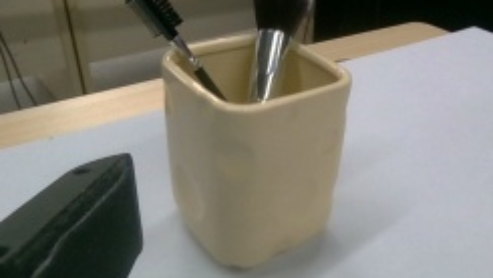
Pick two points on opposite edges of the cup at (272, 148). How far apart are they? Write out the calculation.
Physical size: about 9.5 cm
Endpoints: (170, 156), (342, 144)
Size in pixels = sqrt((342 - 170)^2 + (156 - 144)^2) = 172 px
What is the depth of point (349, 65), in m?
0.51
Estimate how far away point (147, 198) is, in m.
0.29
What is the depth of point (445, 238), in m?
0.29
